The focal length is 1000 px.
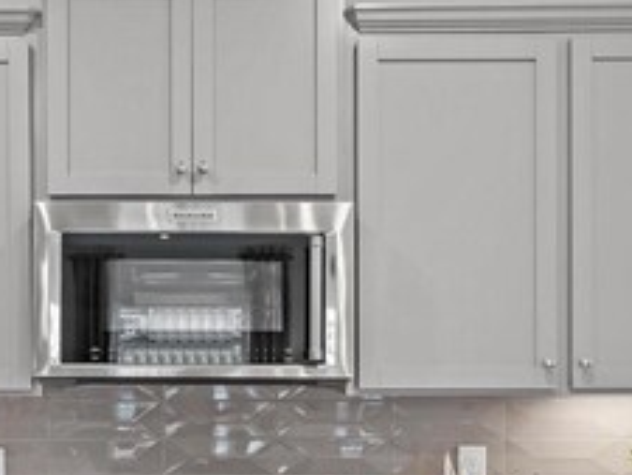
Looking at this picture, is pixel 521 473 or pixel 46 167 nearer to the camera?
pixel 46 167

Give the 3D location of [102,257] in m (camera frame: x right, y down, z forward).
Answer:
(-0.50, 0.05, 2.31)

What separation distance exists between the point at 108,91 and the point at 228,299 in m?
0.56

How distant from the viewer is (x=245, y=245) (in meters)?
2.35

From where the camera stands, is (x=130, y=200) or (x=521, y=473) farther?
(x=521, y=473)

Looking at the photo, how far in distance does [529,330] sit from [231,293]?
0.72 meters

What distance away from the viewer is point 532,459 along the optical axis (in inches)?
110

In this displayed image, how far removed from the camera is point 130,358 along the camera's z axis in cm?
227

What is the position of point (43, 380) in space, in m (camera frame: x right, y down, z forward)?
(-0.65, 0.34, 2.32)

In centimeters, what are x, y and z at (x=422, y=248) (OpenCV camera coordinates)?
(25, 3, 246)

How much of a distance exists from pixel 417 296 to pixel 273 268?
1.17 feet

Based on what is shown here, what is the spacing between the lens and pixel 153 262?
2.32 meters

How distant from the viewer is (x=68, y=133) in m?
2.33

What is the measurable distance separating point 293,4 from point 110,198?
62 centimetres

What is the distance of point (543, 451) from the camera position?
2804 millimetres

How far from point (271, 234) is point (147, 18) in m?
0.58

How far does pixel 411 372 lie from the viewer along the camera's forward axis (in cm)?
243

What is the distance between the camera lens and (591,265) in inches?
98.3

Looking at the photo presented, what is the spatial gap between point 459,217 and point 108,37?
3.06 ft

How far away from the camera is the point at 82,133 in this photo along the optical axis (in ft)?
7.66
